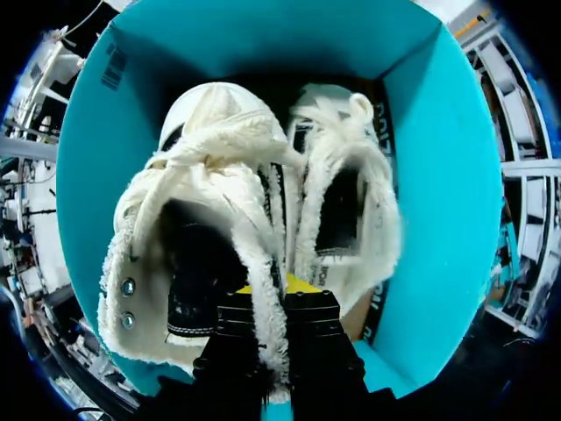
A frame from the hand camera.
From the viewpoint of this photo, pixel [286, 84] is 183 millimetres away.
Looking through the camera, pixel [244, 65] is about 159 millimetres away.
The range from the camera to pixel [384, 289] is 192 millimetres.
Of pixel [411, 200] and pixel [252, 159], nearest the camera position is pixel [252, 159].
